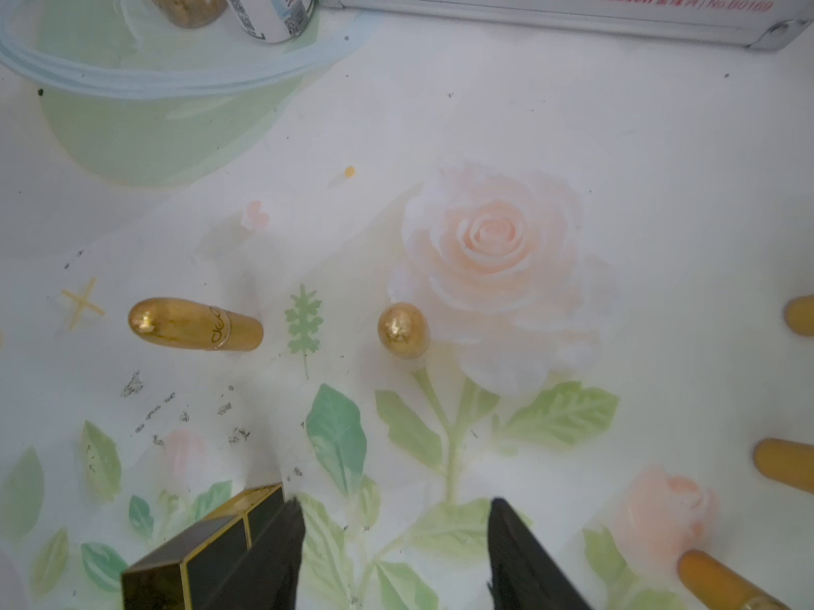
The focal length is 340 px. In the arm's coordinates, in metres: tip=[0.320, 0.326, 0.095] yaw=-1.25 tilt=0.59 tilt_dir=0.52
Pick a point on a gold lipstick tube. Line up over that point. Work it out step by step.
Gold lipstick tube: at (714, 583)
Spot straight below the gripper: (417, 441)
Gap right in the image ≈ 0.124 m
Gap up in the image ≈ -0.044 m
Image right, in the arm's axes = (cos(yaw), sin(yaw)) = (cos(-1.25), sin(-1.25)) = (0.315, -0.949)
Image up, in the arm's axes = (-sin(yaw), cos(yaw)) = (0.949, 0.315)
Move = gap right · image right + gap up · image up = 0.124 · (0.315, -0.949) + (-0.044) · (0.949, 0.315) = (-0.003, -0.132) m
New position = tip + move = (0.320, 0.326) + (-0.003, -0.132) = (0.317, 0.194) m
Length of the move = √((-0.003)² + (-0.132)²) = 0.132 m
Lined up before the move (within 0.02 m)? 0.132 ≥ 0.02, so no
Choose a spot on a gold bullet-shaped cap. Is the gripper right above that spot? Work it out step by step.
Gold bullet-shaped cap: at (174, 323)
Spot straight below the gripper: (417, 441)
Gap right in the image ≈ -0.090 m
Gap up in the image ≈ 0.052 m
Image right, in the arm's axes = (cos(yaw), sin(yaw)) = (cos(-1.25), sin(-1.25)) = (0.315, -0.949)
Image up, in the arm's axes = (-sin(yaw), cos(yaw)) = (0.949, 0.315)
Move = gap right · image right + gap up · image up = -0.090 · (0.315, -0.949) + 0.052 · (0.949, 0.315) = (0.021, 0.102) m
New position = tip + move = (0.320, 0.326) + (0.021, 0.102) = (0.341, 0.428) m
Length of the move = √(0.021² + 0.102²) = 0.104 m
Lined up (within 0.02 m)? 0.104 ≥ 0.02, so no
